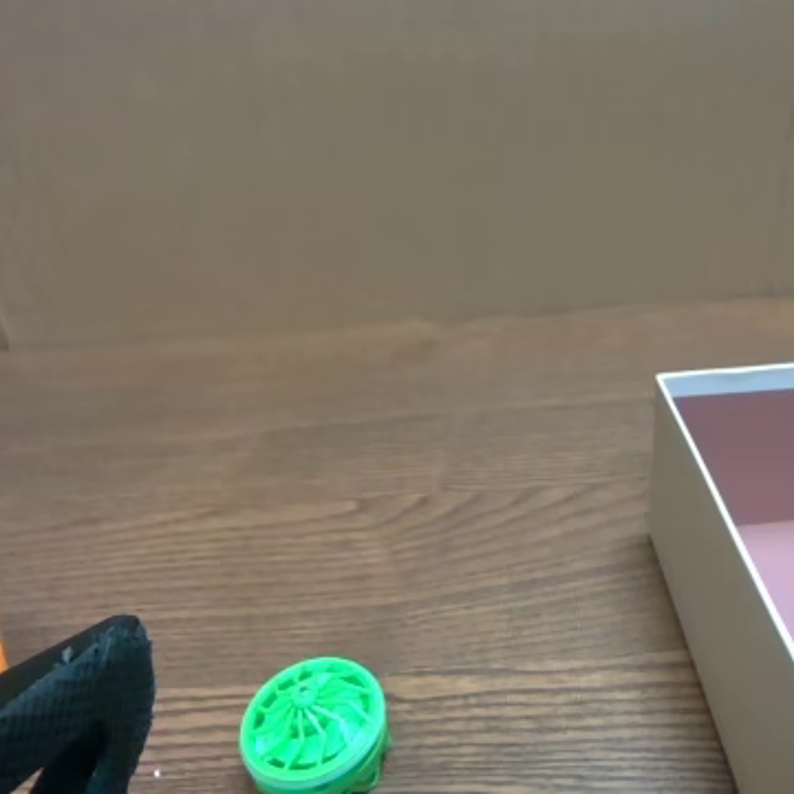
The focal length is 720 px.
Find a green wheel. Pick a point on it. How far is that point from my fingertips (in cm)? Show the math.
Where the fingertips would meet: at (496, 653), depth ≈ 9.5 cm
Green wheel: at (314, 737), depth ≈ 24.8 cm
Forward = object depth - fingertip depth = 24.8 - 9.5 = 15.3 cm
Right of the fingertips ≈ -6.5 cm
Down from the fingertips ≈ 8.4 cm
Distance = √(forward² + right² + down²) = √(15.3² + (-6.5)² + 8.4²) = 18.6 cm
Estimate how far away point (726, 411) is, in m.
0.324
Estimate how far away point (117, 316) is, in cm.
60.3
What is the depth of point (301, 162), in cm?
54.2
